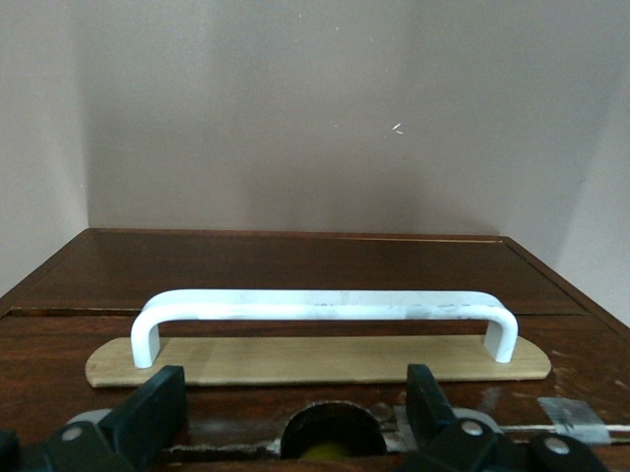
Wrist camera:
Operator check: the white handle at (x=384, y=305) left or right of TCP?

Should be right.

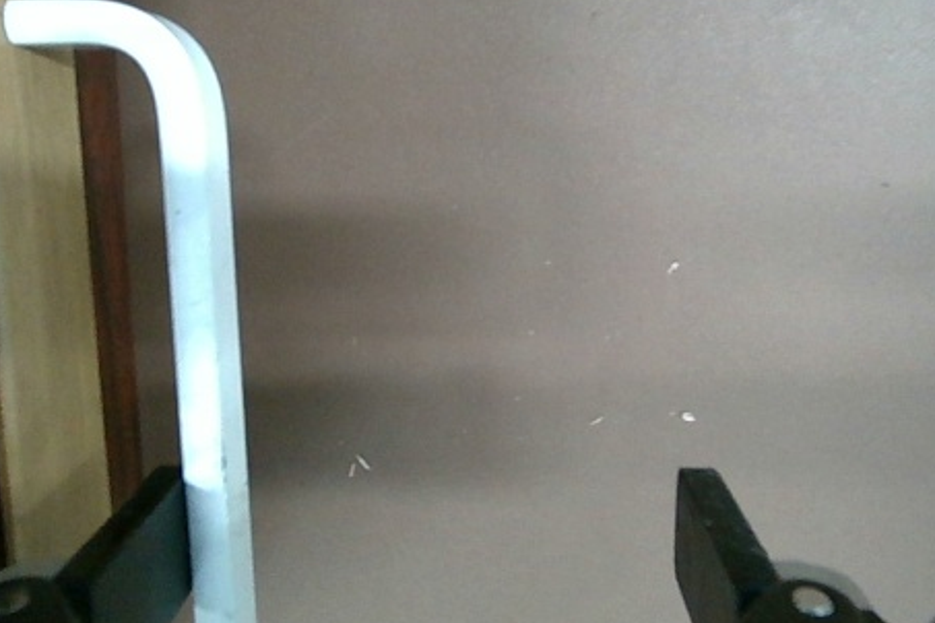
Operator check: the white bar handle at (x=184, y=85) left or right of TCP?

Should be left.

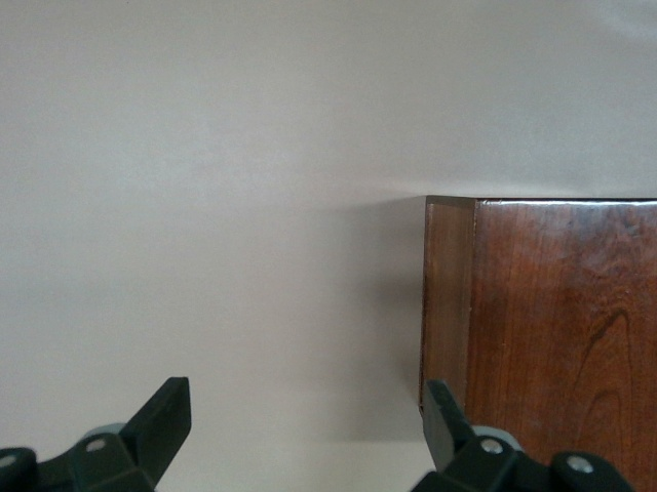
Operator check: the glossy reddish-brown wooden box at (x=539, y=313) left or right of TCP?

Should be right.

